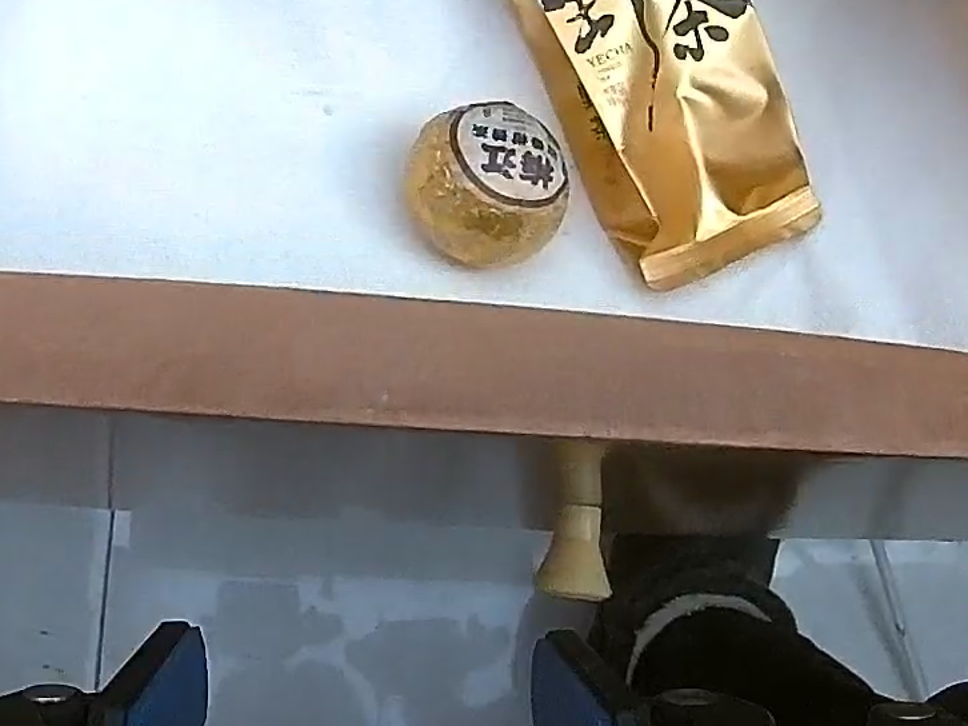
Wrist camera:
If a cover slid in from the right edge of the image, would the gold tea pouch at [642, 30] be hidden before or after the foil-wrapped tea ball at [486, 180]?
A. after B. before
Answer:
B.
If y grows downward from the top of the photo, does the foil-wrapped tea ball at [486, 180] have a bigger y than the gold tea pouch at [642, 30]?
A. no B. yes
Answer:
B.
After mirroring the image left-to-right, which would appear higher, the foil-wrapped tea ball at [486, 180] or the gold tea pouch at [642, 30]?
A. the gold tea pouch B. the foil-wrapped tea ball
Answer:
A.
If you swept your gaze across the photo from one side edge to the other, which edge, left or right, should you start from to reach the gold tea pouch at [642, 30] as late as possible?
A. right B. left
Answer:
B.
